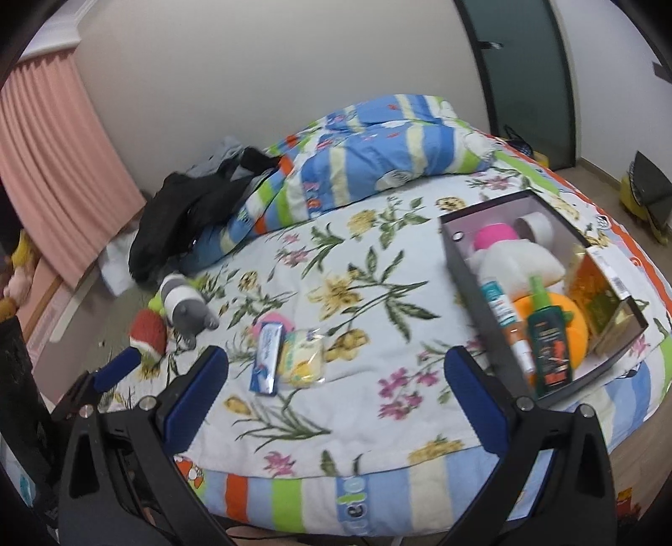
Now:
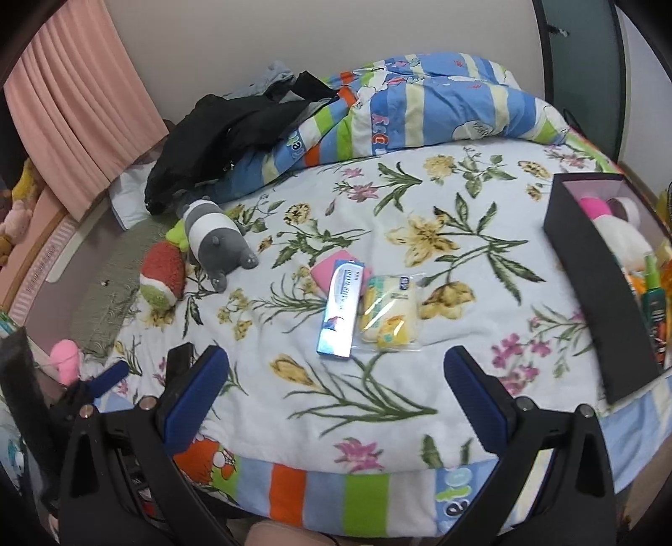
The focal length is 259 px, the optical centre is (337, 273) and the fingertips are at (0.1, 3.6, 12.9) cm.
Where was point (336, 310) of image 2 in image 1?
[262, 360]
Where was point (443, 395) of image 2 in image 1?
[337, 419]
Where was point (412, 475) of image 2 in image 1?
[317, 480]
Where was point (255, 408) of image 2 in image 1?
[215, 434]
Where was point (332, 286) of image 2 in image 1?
[259, 343]
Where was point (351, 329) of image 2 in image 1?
[273, 373]
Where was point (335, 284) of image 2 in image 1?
[261, 341]
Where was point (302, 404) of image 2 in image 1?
[243, 429]
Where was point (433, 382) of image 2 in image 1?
[331, 409]
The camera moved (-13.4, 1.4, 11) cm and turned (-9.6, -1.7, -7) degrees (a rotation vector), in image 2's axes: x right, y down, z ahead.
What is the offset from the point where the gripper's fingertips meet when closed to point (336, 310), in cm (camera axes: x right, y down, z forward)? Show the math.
Same point in image 1: (262, 360)
Lens distortion: too large to triangulate
Depth by eye ≈ 34.4 cm
Right of the camera = (x - centre x) * depth / focal length = (336 - 337) * 34.4 / 259 = -0.1 cm
Down from the camera = (y - centre y) * depth / focal length = (310 - 273) * 34.4 / 259 = 4.9 cm
Offset = (right, down, depth) - fingertips = (-0.1, 4.9, 34.4) - (0.1, 3.6, 12.9) = (-0.2, 1.3, 21.5) cm
Between the fingers? no
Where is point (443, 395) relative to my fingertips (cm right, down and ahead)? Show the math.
Same point in image 1: (337, 419)
Lens distortion: too large to triangulate
Depth by eye ≈ 25.7 cm
Right of the camera ≈ 12.2 cm
Down from the camera ≈ 14.1 cm
Offset = (right, down, depth) - fingertips = (12.2, 14.1, 25.7) - (0.1, 3.6, 12.9) = (12.1, 10.5, 12.8) cm
Between the fingers? no
